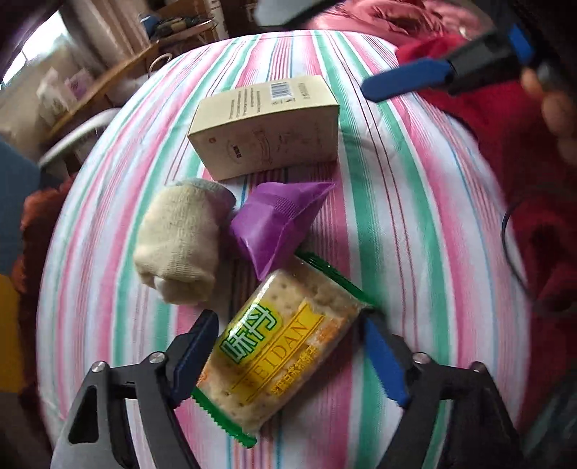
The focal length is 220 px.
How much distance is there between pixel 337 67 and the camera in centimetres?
22.3

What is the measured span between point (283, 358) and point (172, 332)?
0.08m

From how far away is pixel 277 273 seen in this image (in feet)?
0.36

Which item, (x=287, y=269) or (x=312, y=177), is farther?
(x=312, y=177)

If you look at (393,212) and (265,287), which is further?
(393,212)

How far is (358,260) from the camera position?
133 mm

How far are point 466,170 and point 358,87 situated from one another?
0.15 meters

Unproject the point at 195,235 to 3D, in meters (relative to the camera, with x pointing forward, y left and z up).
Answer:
(0.120, 0.053, 0.010)

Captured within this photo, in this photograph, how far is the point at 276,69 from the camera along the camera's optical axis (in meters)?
0.23

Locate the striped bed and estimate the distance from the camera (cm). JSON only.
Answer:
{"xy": [397, 202], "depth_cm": 14.3}

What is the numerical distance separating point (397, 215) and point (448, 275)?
56 mm

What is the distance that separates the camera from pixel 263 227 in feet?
0.36

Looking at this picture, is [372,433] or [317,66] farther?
[317,66]

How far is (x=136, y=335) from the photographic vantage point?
0.13 metres

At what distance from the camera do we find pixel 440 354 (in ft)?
0.34

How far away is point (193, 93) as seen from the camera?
23.4 centimetres

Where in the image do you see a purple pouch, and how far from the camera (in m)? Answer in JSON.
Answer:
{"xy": [278, 224], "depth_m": 0.109}

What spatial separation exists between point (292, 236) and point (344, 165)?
87mm

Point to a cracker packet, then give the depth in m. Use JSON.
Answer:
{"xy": [278, 350], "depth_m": 0.101}

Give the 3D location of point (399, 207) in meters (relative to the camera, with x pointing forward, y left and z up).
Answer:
(0.141, -0.080, 0.032)
